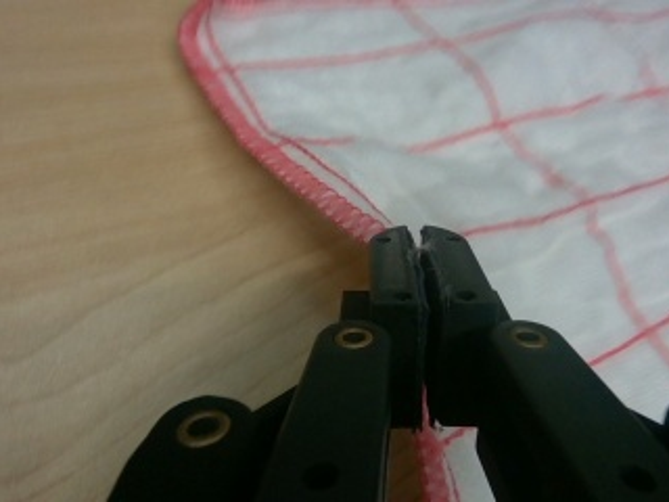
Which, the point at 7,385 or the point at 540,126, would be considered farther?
the point at 540,126

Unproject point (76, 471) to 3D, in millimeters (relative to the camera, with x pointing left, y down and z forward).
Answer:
(53, 45, 97)

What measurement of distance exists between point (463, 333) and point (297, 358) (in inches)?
1.97

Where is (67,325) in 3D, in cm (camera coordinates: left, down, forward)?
(6.2, 1.8, 11.2)

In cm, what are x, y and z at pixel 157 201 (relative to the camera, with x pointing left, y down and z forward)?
(4.9, -1.4, 13.2)

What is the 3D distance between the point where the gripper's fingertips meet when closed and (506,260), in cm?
4.4

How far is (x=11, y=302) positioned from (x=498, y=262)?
12.9cm

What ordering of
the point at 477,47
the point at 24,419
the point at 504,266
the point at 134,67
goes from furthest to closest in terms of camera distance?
the point at 477,47 > the point at 134,67 > the point at 504,266 > the point at 24,419

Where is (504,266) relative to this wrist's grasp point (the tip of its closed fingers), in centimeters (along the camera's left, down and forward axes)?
(-3.4, -0.3, 2.4)

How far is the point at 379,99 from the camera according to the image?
167mm

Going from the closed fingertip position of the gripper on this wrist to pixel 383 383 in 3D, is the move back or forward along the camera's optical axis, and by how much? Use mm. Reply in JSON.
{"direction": "back", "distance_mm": 50}

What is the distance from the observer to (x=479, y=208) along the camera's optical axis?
5.79 inches

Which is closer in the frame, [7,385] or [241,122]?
[7,385]

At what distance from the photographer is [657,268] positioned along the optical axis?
14.5 cm

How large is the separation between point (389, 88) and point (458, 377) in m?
0.124

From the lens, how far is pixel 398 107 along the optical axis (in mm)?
166

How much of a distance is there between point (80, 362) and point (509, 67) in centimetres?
18.7

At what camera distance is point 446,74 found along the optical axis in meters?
0.180

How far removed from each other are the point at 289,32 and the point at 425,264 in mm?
127

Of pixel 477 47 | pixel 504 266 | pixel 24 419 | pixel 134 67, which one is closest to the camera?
pixel 24 419

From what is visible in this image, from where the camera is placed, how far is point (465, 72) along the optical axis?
0.183 metres

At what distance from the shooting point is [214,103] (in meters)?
0.153

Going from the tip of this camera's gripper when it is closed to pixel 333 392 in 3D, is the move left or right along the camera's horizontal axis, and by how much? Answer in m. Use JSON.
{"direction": "left", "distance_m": 0.019}

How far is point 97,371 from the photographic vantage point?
0.108 meters

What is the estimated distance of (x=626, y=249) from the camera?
0.147 metres

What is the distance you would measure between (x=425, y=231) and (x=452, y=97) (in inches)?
3.48

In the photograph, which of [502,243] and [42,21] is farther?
[42,21]
